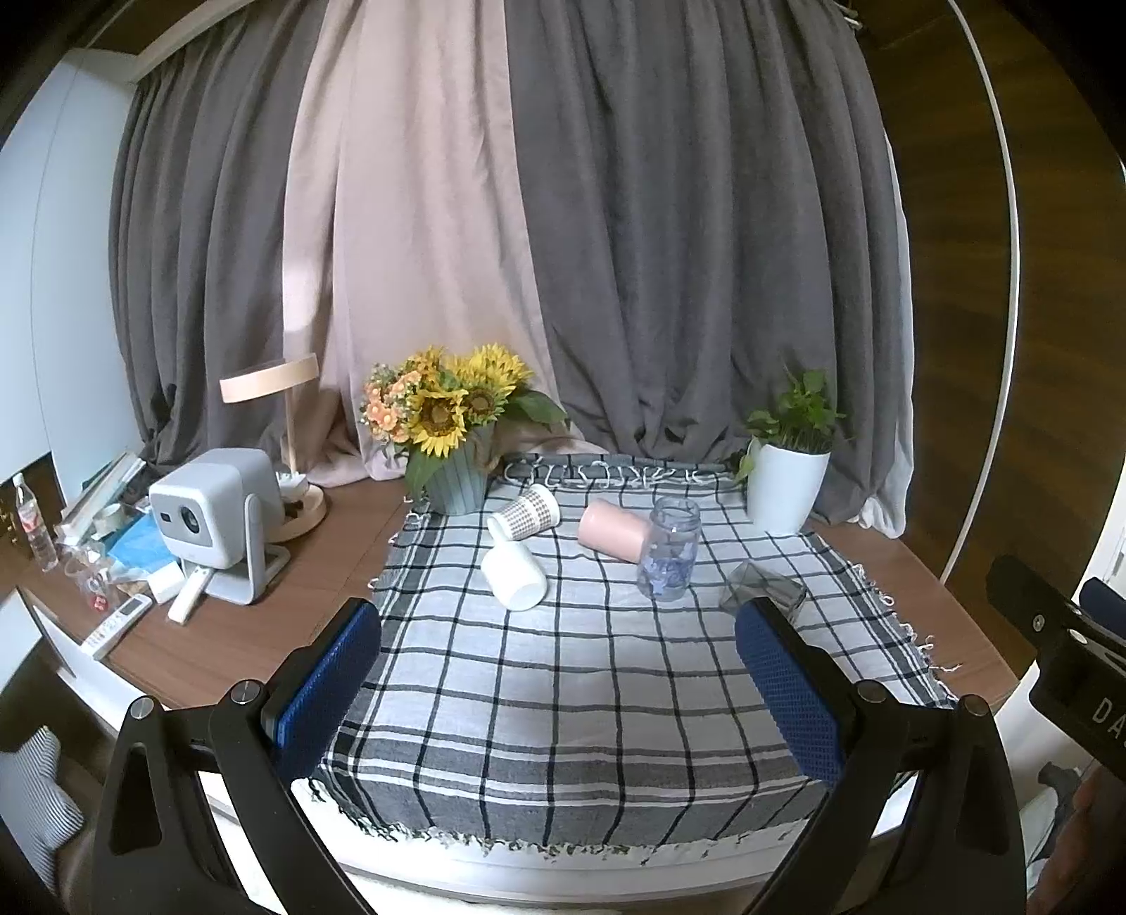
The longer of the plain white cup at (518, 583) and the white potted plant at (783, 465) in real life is the white potted plant.
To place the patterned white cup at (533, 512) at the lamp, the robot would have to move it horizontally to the left in the image.
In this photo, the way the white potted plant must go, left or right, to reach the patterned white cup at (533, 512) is left.
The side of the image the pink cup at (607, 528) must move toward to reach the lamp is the left.
